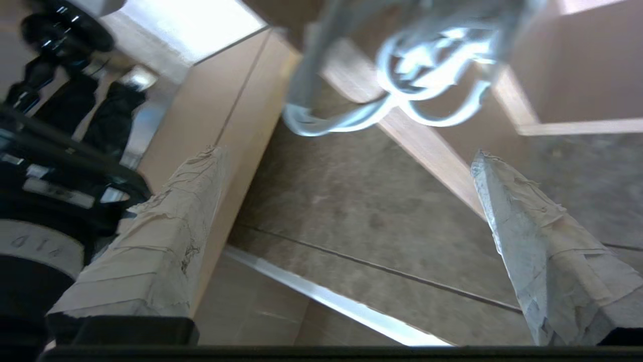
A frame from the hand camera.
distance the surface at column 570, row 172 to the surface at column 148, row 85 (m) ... 1.461
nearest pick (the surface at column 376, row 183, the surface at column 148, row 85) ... surface at column 376, row 183
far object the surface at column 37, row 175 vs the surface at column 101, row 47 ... surface at column 101, row 47
